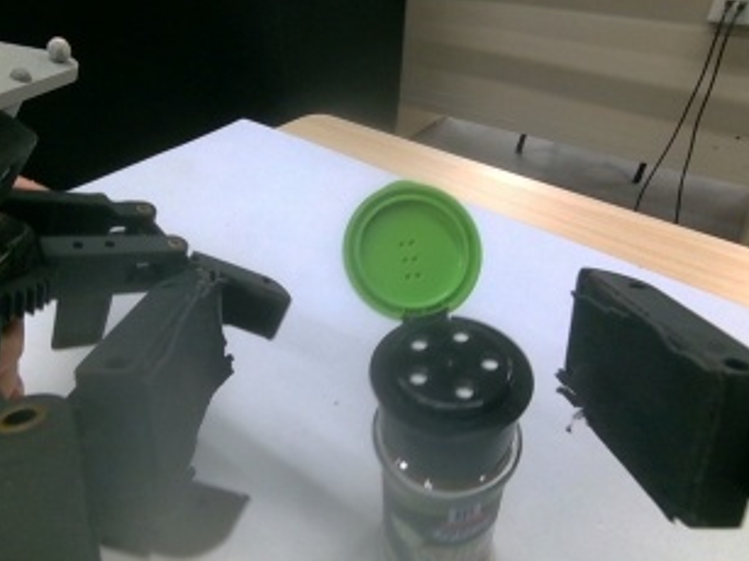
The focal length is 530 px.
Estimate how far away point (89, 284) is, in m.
0.174
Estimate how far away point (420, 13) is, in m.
1.492
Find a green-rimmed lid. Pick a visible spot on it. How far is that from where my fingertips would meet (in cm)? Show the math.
Where the fingertips would meet: pixel (389, 298), depth ≈ 11.2 cm
Green-rimmed lid: pixel (411, 247), depth ≈ 15.9 cm
Forward = object depth − fingertip depth = 15.9 − 11.2 = 4.7 cm
Right of the fingertips ≈ 1.0 cm
Down from the fingertips ≈ -1.3 cm
Total distance = √(forward² + right² + down²) = √(4.7² + 1.0² + (-1.3)²) = 5.0 cm
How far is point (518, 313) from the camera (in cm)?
30.1
